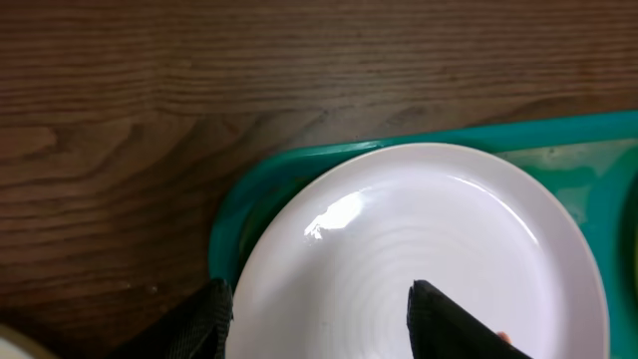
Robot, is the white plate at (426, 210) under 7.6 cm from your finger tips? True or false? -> False.
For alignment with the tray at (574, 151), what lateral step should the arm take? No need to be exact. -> Right by 0.15 m.
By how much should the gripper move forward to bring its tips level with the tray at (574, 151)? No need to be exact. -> 0.11 m.
